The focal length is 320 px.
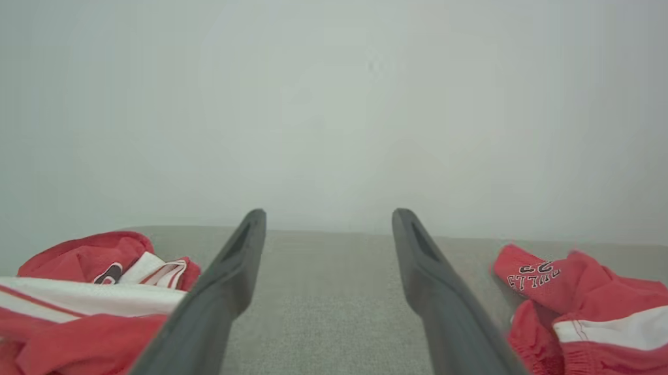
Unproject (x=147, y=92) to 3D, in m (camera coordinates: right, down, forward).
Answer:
(-0.327, -0.168, 0.553)

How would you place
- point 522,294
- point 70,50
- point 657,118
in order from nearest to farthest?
point 522,294
point 70,50
point 657,118

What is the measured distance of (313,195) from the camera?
63.0 centimetres

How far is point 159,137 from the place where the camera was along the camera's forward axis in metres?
0.577

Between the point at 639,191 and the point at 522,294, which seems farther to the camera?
the point at 639,191

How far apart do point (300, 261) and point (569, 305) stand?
276mm

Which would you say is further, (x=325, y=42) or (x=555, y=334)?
(x=325, y=42)

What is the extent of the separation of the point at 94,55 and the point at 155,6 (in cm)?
13.7

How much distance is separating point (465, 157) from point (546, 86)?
0.187 meters

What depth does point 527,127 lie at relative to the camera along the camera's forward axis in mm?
616

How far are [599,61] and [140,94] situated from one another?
0.828 meters

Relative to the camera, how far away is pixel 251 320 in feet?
0.944

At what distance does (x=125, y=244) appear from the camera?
345mm

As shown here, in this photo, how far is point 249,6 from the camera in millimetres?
527

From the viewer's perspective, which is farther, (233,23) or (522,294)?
(233,23)

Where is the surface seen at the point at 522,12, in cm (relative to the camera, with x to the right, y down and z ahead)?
(32.0, -29.9, 55.5)

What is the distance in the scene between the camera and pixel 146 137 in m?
0.575

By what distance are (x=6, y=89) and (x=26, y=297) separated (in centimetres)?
56.0

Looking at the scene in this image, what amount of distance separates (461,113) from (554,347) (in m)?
0.454

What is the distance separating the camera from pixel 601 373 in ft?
0.632

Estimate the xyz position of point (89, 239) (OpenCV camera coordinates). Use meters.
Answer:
(-0.289, 0.060, 0.356)

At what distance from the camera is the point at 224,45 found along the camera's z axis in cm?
54.1

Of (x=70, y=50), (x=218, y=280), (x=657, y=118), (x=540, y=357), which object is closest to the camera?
(x=218, y=280)
